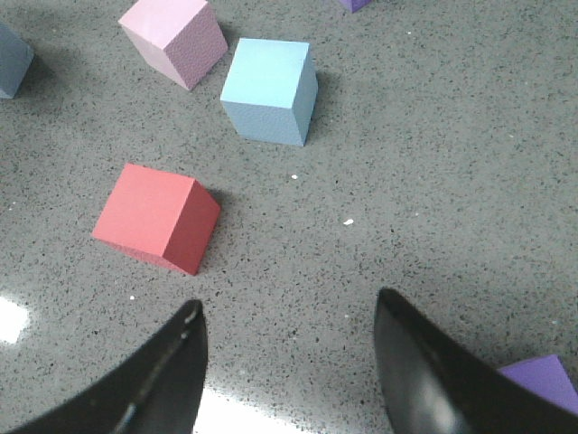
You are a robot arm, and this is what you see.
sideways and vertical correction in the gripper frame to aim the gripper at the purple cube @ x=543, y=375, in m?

0.133m right and 0.097m down

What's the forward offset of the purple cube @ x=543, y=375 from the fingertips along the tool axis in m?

about 0.095m

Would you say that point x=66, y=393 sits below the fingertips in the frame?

yes

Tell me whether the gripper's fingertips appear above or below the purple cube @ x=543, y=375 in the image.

above

